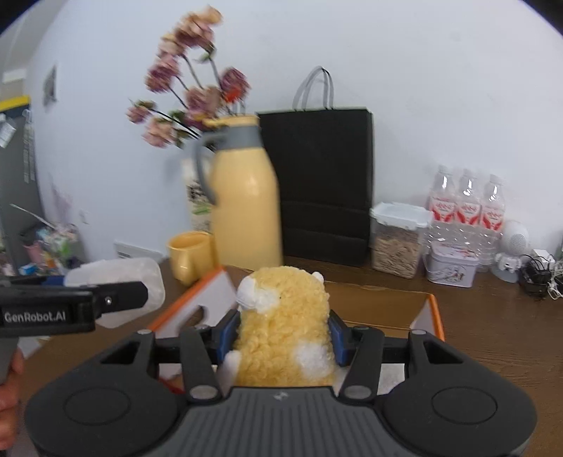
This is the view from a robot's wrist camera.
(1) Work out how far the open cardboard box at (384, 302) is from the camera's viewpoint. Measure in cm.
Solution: 35.2cm.
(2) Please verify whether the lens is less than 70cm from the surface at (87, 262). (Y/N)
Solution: N.
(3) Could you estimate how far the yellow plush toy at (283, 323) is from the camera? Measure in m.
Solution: 0.114m.
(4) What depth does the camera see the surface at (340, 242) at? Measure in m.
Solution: 0.547m.
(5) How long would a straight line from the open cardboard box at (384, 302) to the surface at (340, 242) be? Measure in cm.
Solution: 21.8cm.
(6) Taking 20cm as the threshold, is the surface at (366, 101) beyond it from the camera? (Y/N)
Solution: Y.
